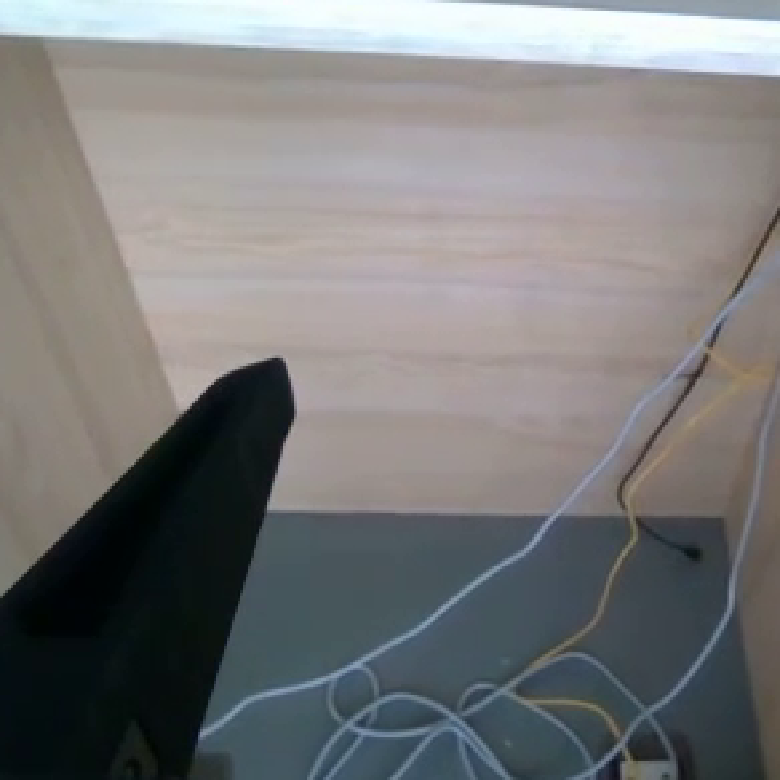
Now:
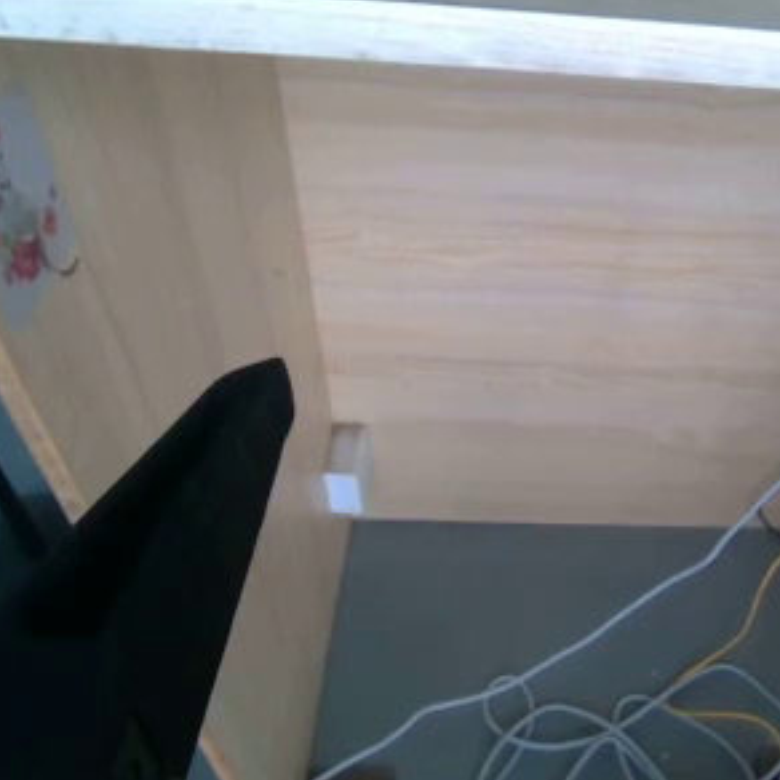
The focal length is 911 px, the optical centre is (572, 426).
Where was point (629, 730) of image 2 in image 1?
[470, 718]
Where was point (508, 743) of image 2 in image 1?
[348, 732]
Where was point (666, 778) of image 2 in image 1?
[503, 766]
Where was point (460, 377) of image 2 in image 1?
[295, 366]
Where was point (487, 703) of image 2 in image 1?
[331, 692]
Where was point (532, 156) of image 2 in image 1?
[318, 141]
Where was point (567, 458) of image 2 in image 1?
[419, 447]
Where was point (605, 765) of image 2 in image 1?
[443, 753]
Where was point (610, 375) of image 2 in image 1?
[444, 362]
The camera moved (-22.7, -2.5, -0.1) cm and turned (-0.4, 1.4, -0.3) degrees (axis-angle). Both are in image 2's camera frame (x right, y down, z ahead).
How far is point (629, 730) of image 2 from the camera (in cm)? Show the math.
Match in image 1: (470, 718)
Lens distortion: small
With the camera's turn undone = (470, 718) rotated by (0.4, -1.4, 0.3) degrees = (446, 711)
Disparity in x = 446 − 629 = -183 px
Pixels from centre = 446 − 572 = -126 px
Depth = (focal length × move right − pixels from centre × move ahead) / disparity = (911 × (-22.7) − (-126) × (-0.1)) / (-183) = (-20679.7 − 12.6) / (-183) = -20692.3 / (-183) = 113.1 cm
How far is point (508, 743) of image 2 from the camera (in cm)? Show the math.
Match in image 1: (348, 732)
Lens distortion: small
With the camera's turn undone = (348, 732) rotated by (0.4, -1.4, 0.3) degrees = (323, 726)
Disparity in x = 323 − 508 = -185 px
Pixels from centre = 323 − 572 = -249 px
Depth = (focal length × move right − pixels from centre × move ahead) / disparity = (911 × (-22.7) − (-249) × (-0.1)) / (-185) = (-20679.7 − 24.9) / (-185) = -20704.6 / (-185) = 111.9 cm
